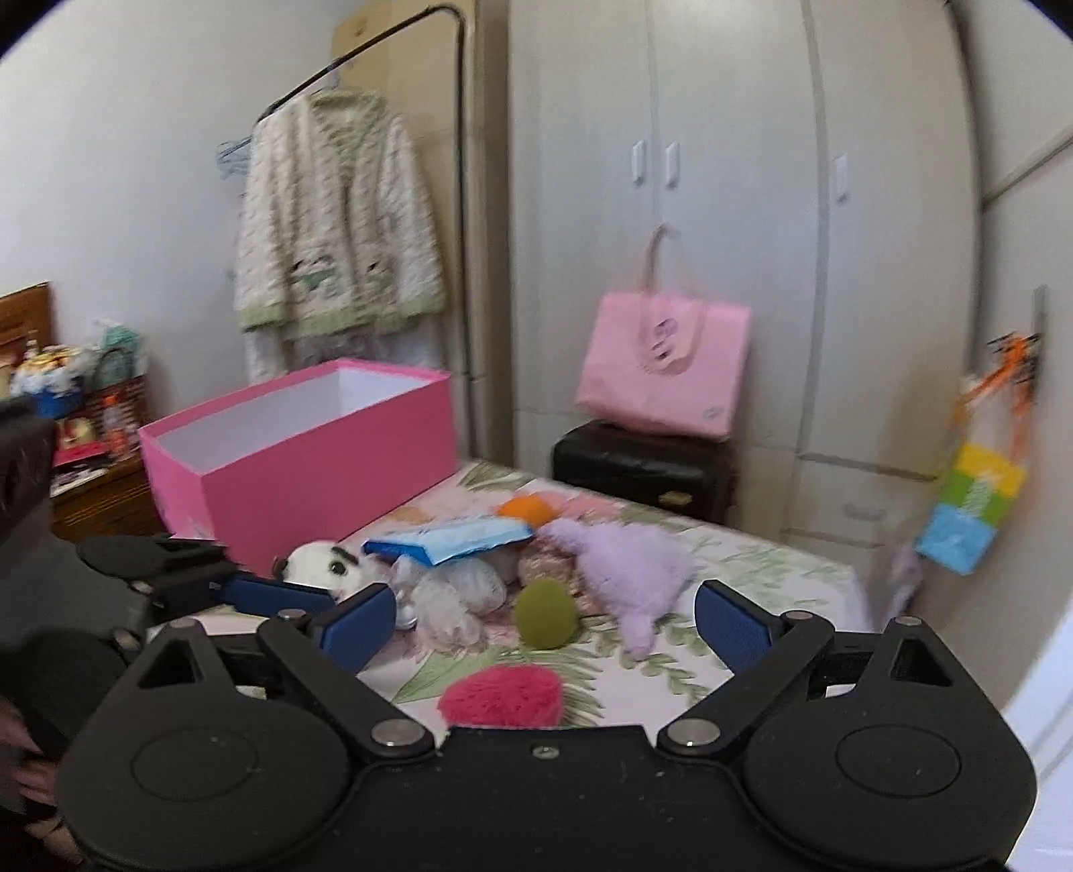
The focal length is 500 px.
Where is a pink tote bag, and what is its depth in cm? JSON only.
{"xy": [664, 364], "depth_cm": 92.8}
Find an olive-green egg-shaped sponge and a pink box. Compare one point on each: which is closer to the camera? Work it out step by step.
Olive-green egg-shaped sponge: at (545, 613), depth ≈ 30.3 cm
Pink box: at (300, 458), depth ≈ 36.1 cm
Compare the depths: 30.3 < 36.1
Closer to the camera: olive-green egg-shaped sponge
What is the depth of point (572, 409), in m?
1.191
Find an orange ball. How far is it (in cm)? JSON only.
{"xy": [530, 510], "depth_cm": 36.8}
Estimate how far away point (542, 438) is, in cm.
126.4
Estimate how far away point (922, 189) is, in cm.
64.1
